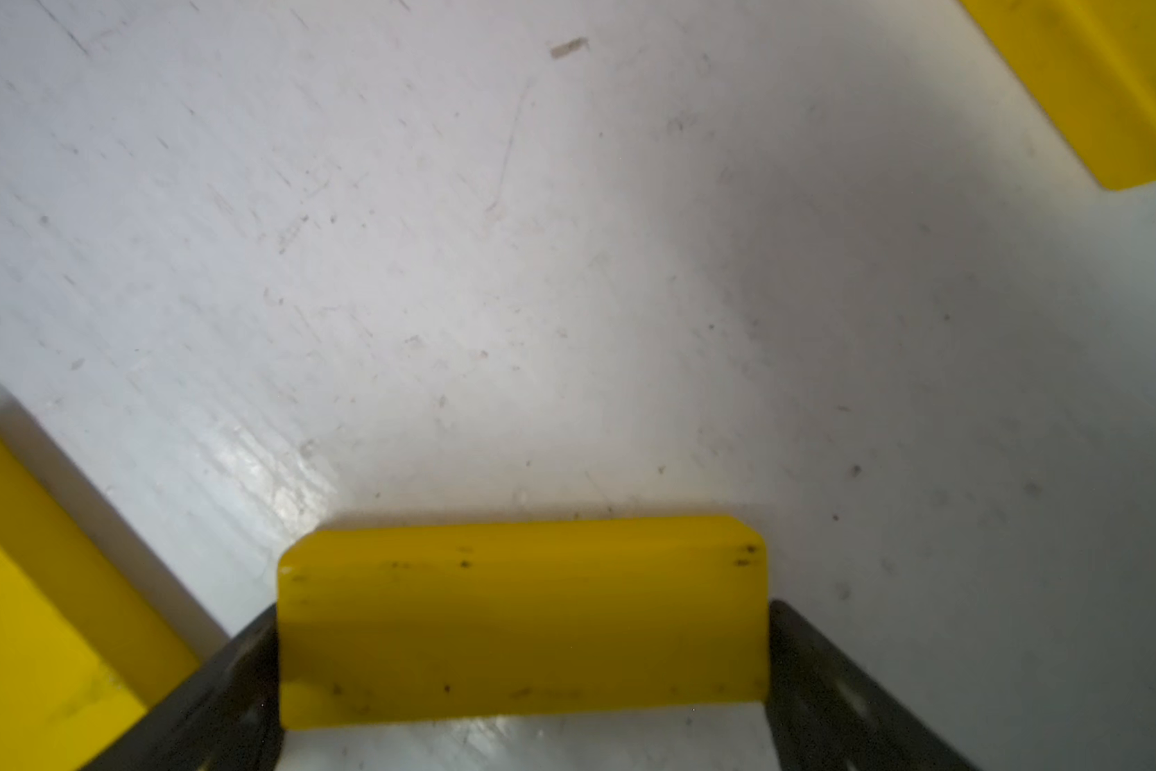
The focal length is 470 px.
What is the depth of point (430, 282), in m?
0.098
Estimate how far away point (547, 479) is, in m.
0.100
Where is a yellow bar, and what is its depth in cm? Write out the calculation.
Position in the image: (544, 615)
Endpoints: (278, 630), (767, 612)
Apparent size = √((767 - 278)² + (630 - 612)²) = 489 px
Real size ≈ 9.0 cm
Depth = focal length · real size / apparent size = 470 · 9.0 / 489 = 8.7 cm
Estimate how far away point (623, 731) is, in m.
0.101
